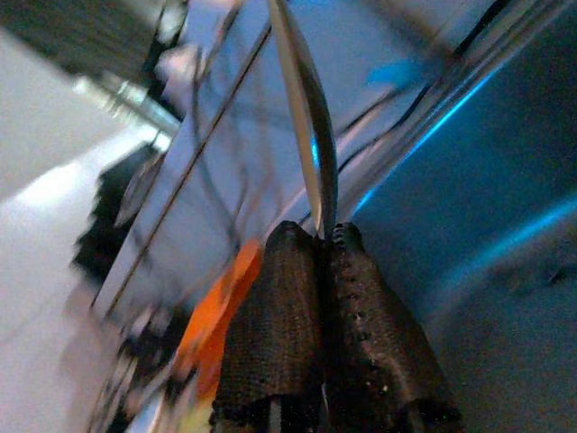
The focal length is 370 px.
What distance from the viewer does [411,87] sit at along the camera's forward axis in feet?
1.290

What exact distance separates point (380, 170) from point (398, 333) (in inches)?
13.89

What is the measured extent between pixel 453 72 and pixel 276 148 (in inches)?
9.22

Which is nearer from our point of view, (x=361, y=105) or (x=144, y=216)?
(x=361, y=105)

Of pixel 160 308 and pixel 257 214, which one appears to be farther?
pixel 160 308

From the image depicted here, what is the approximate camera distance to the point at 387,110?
0.417 meters

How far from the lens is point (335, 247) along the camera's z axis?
0.082m

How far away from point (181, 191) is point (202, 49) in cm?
22.6

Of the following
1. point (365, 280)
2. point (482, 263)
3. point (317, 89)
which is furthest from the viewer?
point (482, 263)

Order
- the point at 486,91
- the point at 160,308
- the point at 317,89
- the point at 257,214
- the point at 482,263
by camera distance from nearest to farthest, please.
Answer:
1. the point at 317,89
2. the point at 486,91
3. the point at 482,263
4. the point at 257,214
5. the point at 160,308

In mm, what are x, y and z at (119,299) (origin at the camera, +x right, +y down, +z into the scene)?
(-374, 195, 792)

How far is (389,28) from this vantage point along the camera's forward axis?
14.81 inches

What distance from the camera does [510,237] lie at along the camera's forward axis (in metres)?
0.371

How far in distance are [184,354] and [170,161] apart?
275mm

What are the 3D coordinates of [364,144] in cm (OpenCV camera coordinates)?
(9.4, -8.3, 44.6)

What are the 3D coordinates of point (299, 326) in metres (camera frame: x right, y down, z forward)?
(0.002, 0.019, 0.061)

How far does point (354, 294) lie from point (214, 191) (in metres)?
0.512

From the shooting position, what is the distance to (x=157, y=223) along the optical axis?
0.621 metres

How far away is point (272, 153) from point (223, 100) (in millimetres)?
96

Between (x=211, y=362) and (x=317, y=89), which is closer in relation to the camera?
(x=317, y=89)

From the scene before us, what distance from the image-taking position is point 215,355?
0.402m

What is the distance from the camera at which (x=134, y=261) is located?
69.3cm

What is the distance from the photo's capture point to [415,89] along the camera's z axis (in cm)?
39.2
